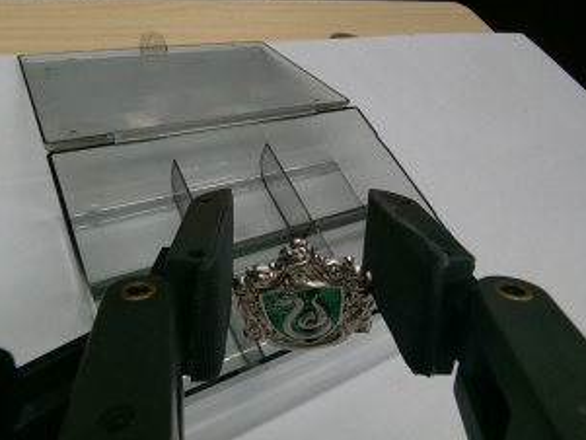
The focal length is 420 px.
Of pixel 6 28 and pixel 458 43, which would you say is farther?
pixel 458 43

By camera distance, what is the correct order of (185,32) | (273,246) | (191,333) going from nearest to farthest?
1. (191,333)
2. (273,246)
3. (185,32)

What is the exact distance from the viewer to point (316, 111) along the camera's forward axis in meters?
0.257

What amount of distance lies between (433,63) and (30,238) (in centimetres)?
37.5

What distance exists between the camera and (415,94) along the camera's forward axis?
1.222ft

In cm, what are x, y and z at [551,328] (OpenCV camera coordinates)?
(3.9, 1.6, 6.5)

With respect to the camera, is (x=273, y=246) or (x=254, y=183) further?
(x=254, y=183)

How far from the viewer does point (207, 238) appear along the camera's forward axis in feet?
0.275

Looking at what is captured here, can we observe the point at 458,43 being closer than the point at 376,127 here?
No

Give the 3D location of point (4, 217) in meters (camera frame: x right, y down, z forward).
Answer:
(-0.148, -0.001, 0.206)

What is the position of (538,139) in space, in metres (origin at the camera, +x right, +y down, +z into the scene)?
(0.225, -0.074, 0.400)

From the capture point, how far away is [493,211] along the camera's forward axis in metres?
0.320

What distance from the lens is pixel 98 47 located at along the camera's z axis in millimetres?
324

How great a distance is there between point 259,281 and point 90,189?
0.558ft

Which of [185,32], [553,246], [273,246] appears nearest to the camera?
[273,246]

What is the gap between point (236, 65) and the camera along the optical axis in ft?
1.032

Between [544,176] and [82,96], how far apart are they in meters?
0.363

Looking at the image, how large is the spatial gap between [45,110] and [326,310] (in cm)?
19.8

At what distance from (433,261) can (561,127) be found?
43.4 cm

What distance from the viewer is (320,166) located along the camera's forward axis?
290 millimetres

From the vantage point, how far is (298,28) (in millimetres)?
425

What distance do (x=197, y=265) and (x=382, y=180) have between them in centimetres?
20.6

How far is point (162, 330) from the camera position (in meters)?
0.062
